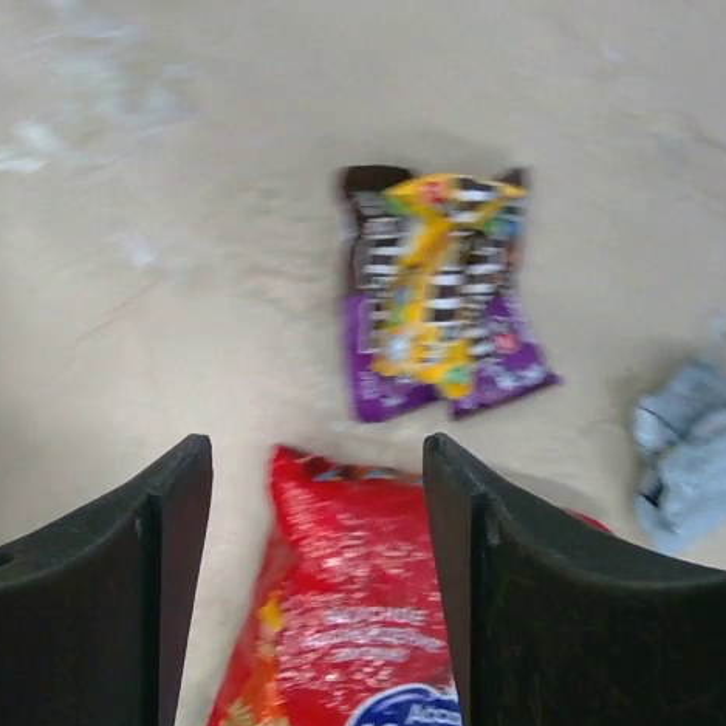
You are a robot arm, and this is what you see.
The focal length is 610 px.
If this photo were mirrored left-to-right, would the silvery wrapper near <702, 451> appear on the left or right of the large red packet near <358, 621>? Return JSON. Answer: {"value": "left"}
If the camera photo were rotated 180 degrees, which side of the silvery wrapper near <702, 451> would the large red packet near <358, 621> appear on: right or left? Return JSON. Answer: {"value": "right"}
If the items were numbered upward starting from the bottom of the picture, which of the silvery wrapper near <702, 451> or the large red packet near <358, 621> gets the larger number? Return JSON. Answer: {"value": "the silvery wrapper"}
